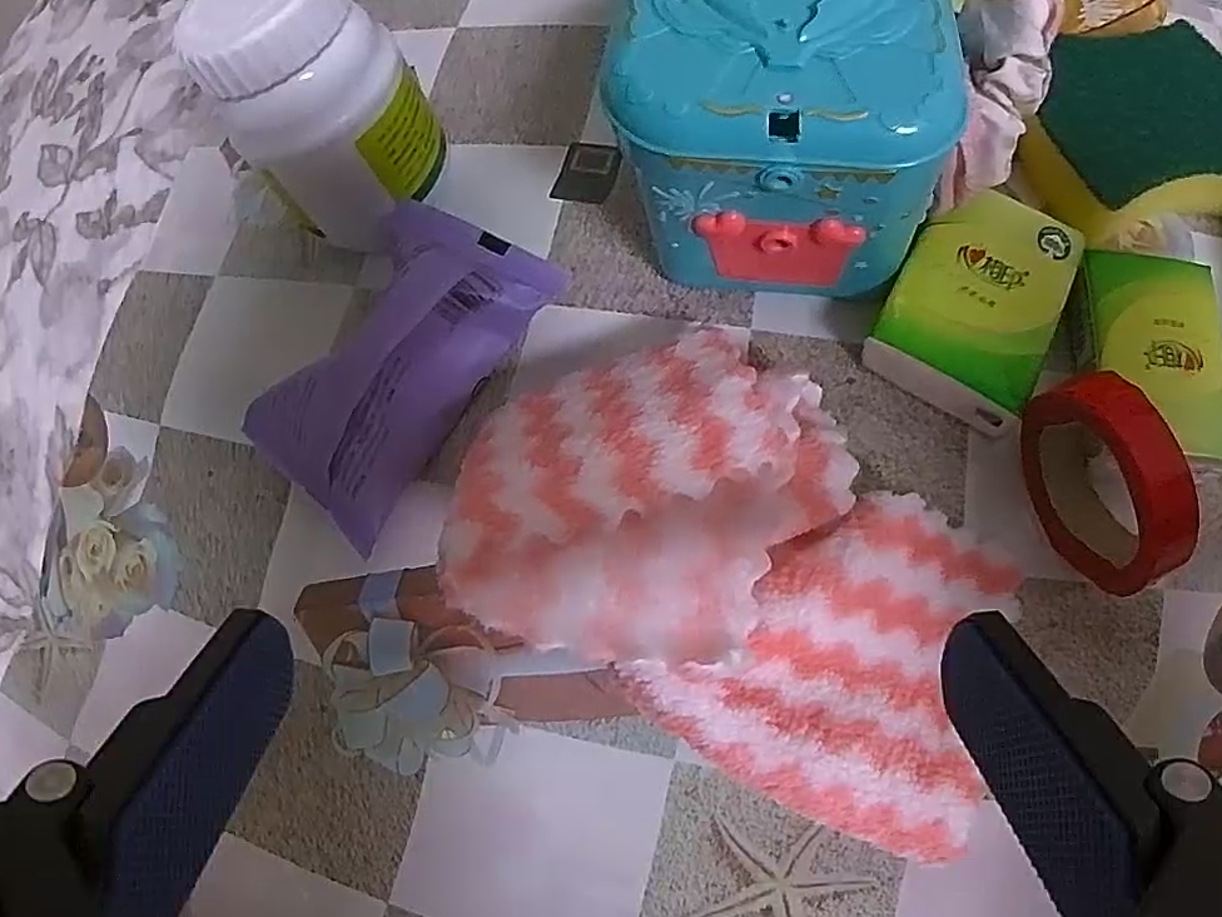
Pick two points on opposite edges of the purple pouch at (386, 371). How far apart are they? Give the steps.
Physical size ~ 9.2 cm
Edges: (303, 486), (488, 234)
Size in the image = sqrt((488 - 303)**2 + (486 - 234)**2) = 313 px
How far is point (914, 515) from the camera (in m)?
0.180
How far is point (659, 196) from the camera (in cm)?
18.1
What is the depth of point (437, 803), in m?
0.190
